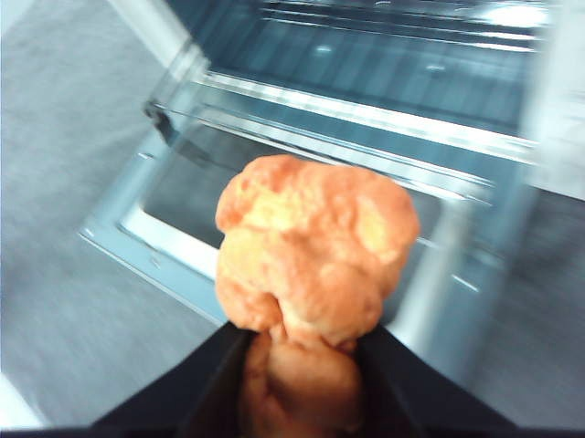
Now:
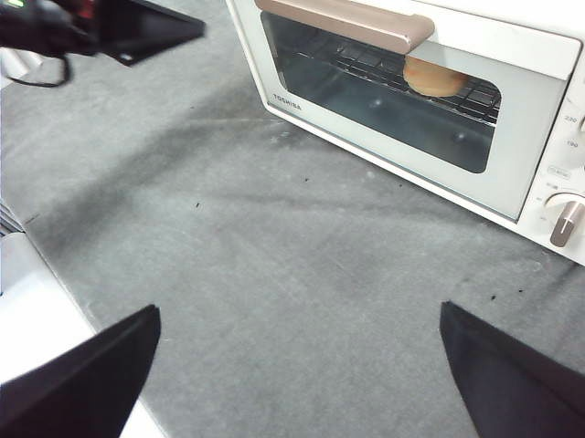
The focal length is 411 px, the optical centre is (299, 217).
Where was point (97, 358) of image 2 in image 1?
on the gripper
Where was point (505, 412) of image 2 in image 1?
on the gripper
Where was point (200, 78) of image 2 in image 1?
[113, 79]
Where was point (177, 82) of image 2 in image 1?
[89, 90]
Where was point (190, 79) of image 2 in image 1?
[102, 83]
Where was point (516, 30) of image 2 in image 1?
out of view
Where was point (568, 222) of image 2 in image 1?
out of view
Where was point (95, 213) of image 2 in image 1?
[24, 277]
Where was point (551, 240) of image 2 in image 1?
out of view
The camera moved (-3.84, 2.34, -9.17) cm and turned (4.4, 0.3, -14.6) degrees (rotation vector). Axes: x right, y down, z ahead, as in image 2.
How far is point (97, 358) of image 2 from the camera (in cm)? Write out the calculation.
Match in image 1: it moves with the camera, so can't triangulate
Depth by eye ≈ 9.0 cm
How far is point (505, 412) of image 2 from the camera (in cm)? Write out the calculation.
Match in image 1: it moves with the camera, so can't triangulate
Depth by eye ≈ 9.0 cm
